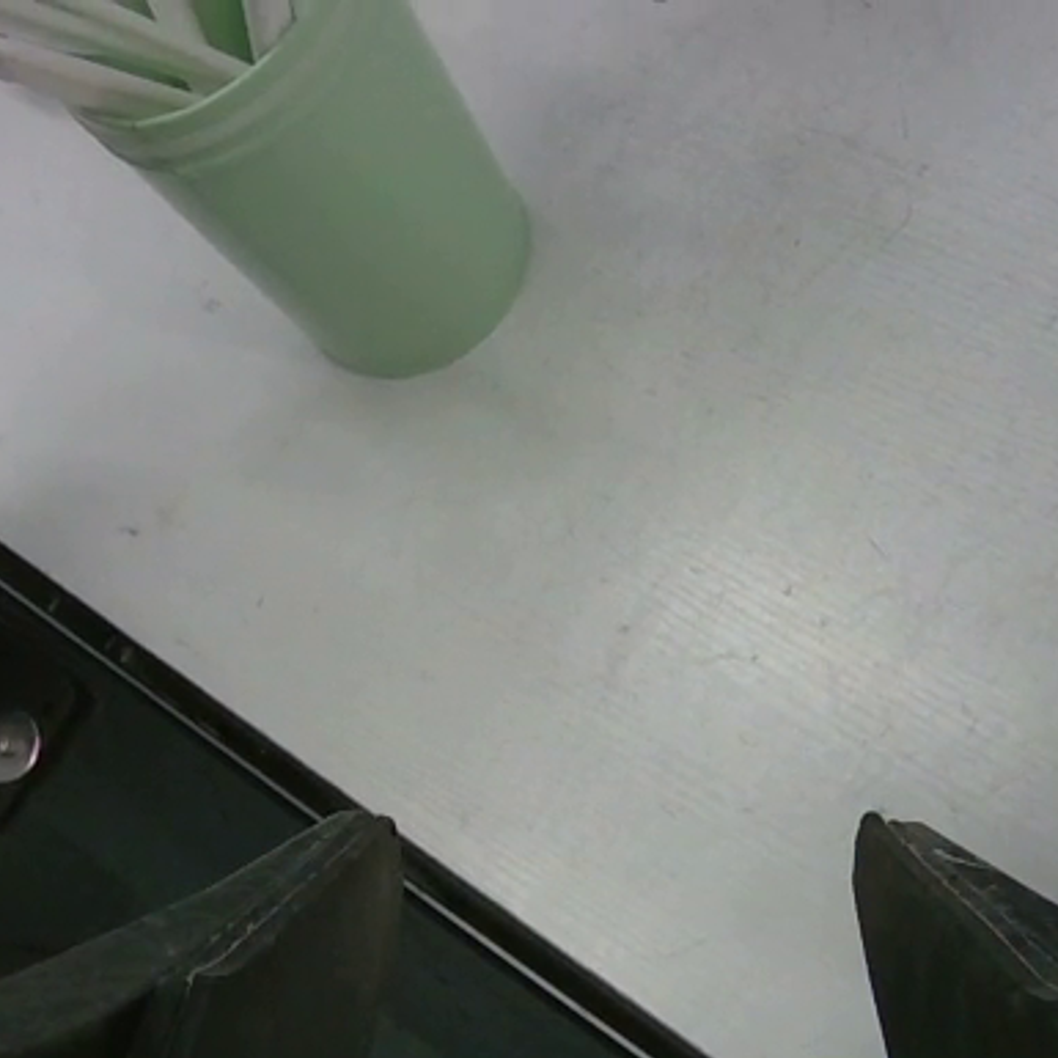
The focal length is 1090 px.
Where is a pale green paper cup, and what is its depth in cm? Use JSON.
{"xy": [339, 171], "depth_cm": 33.4}
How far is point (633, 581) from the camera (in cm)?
39.7
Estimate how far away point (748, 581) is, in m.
0.386
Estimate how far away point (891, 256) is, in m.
0.400
